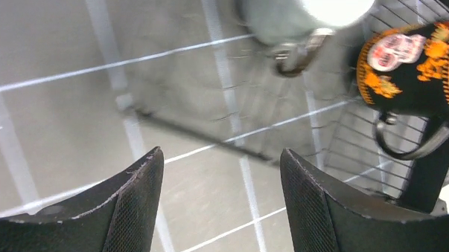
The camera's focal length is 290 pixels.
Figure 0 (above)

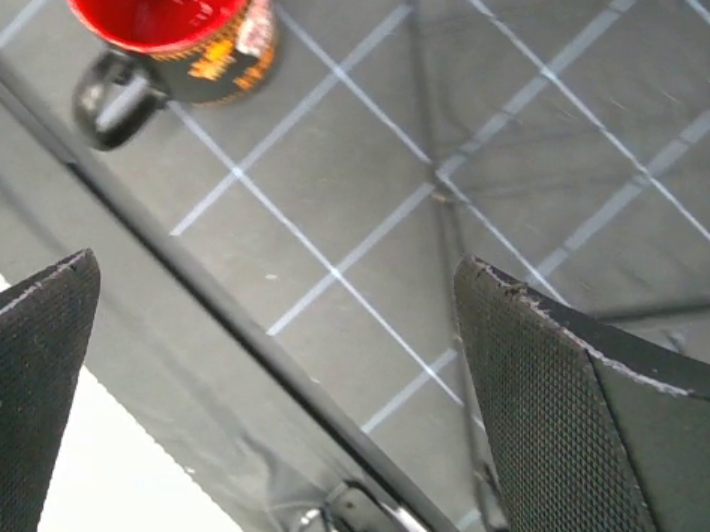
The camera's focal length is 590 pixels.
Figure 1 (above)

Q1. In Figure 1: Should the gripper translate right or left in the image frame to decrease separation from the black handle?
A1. left

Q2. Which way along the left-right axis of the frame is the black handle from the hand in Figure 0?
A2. right

